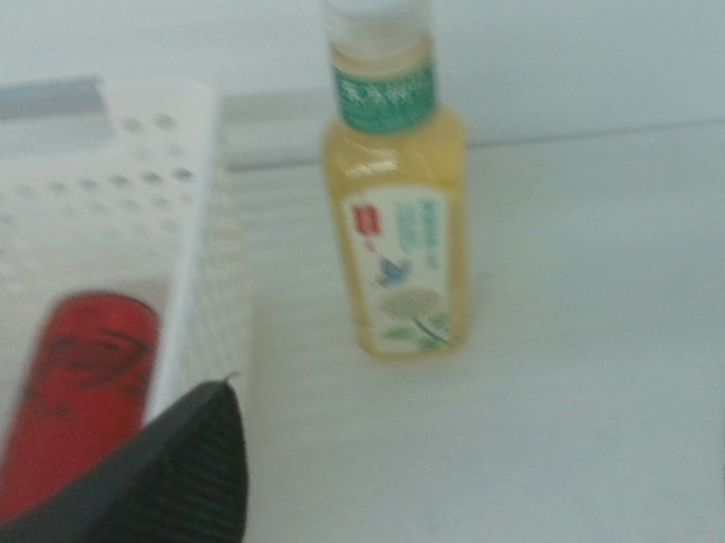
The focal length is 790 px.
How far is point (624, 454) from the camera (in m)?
0.370
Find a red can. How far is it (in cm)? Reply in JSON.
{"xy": [76, 403], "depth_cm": 33.3}
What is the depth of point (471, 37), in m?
0.480
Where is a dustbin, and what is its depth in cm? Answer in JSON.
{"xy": [163, 158], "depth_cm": 37.3}
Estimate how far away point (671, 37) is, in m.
0.493
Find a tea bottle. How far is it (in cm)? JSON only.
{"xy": [396, 212], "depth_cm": 32.1}
